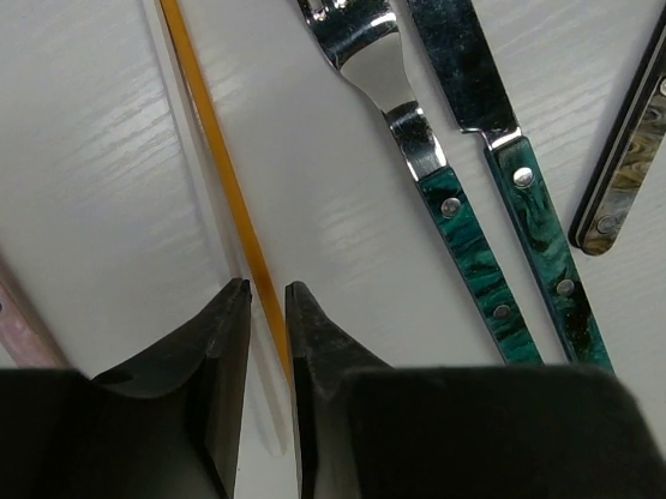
Query: Is the arm lined up on the dark-handled fork at [352, 19], give or take 4 cm?
Result: no
Query: Question for the scene: gripper goes 11 cm ahead in its facing direction — is the dark-handled fork at [352, 19] still beyond it?
Result: no
